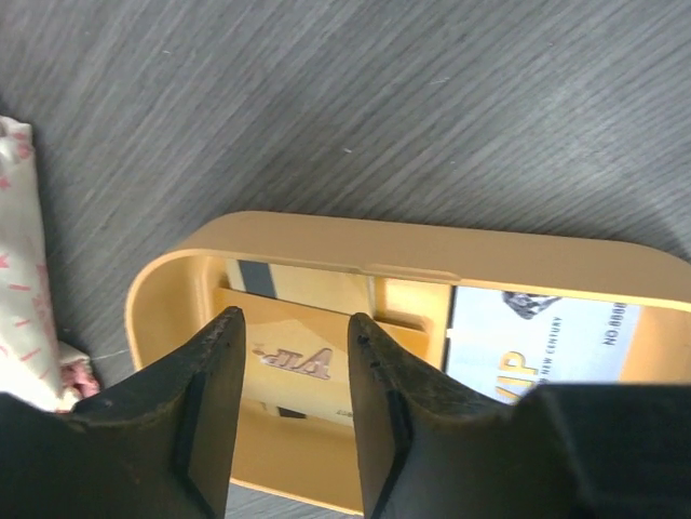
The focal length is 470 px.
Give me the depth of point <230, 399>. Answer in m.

0.114 meters.

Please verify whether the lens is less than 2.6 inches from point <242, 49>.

No.

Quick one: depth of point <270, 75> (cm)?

15.1 centimeters.

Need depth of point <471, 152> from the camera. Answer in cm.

14.8 centimeters.

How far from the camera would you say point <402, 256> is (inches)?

5.2 inches.

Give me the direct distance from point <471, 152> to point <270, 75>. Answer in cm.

6.9 centimeters.

